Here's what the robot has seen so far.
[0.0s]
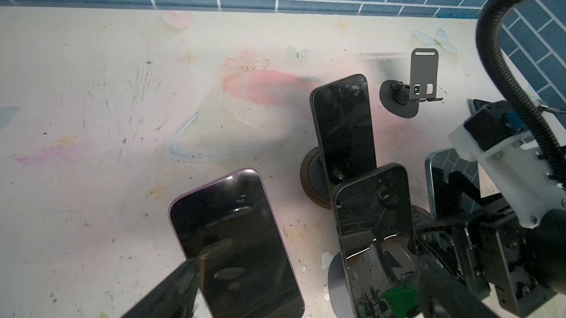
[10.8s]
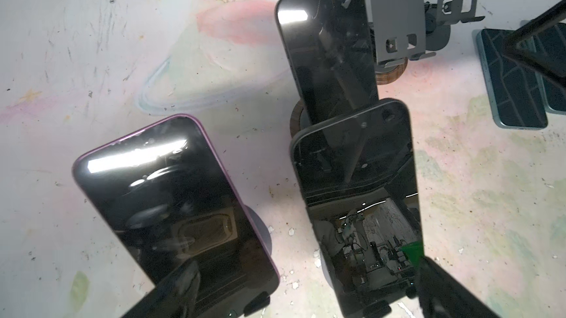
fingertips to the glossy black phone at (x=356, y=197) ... right: 32 mm; up: 0 mm; forward: 41 mm
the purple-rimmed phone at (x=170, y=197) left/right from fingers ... left: 83 mm
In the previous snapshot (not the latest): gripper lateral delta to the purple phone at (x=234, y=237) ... left: 55 mm
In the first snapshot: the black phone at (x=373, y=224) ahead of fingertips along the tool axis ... 72 mm
